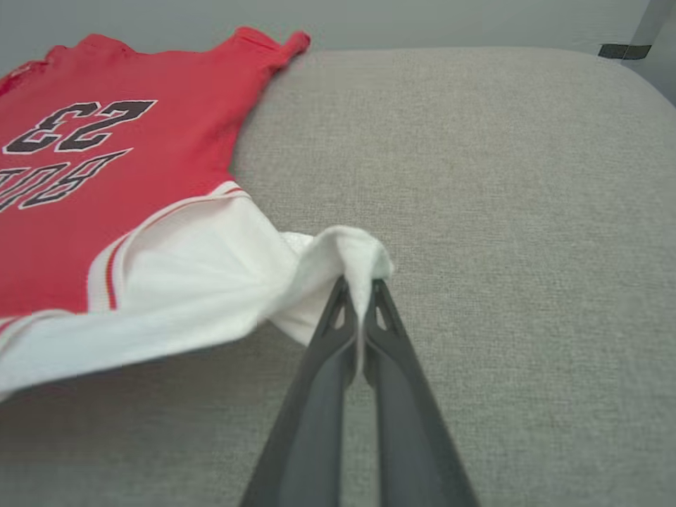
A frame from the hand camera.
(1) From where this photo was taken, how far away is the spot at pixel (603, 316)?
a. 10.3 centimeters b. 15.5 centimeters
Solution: b
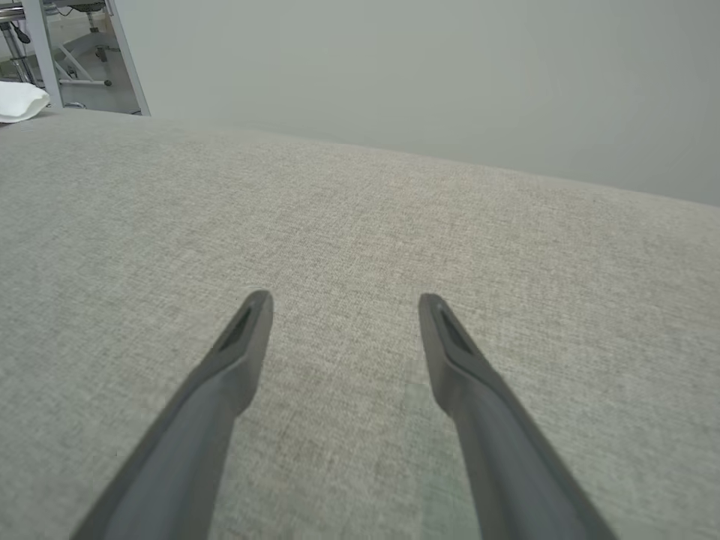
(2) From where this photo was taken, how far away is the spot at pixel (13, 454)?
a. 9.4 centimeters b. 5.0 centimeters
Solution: a
